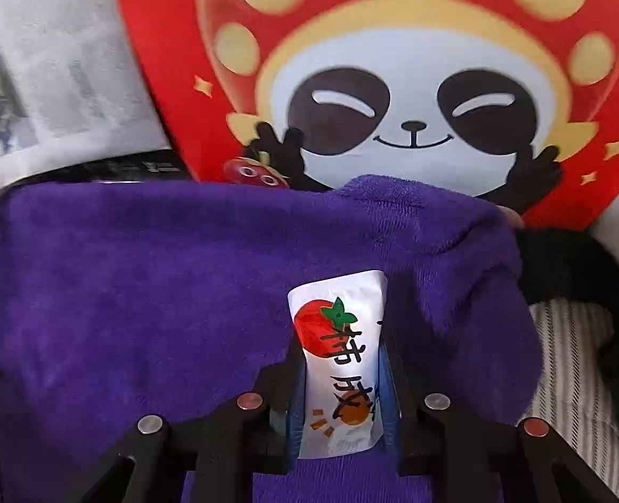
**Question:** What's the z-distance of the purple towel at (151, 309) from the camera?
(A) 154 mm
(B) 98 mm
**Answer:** (A) 154 mm

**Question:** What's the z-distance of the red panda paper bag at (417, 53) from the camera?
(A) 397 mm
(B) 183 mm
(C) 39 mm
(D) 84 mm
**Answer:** (D) 84 mm

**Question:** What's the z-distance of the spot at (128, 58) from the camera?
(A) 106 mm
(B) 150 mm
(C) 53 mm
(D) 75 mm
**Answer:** (A) 106 mm

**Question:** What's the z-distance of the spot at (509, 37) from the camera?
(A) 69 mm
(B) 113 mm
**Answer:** (A) 69 mm

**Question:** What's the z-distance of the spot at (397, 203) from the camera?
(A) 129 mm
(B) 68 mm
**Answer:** (A) 129 mm

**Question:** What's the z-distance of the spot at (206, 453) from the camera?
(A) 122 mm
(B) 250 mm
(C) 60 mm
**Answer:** (C) 60 mm

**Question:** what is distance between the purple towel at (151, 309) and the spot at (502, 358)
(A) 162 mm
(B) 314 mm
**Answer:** (A) 162 mm

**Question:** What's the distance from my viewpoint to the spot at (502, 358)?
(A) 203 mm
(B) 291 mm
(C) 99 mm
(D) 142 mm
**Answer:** (C) 99 mm

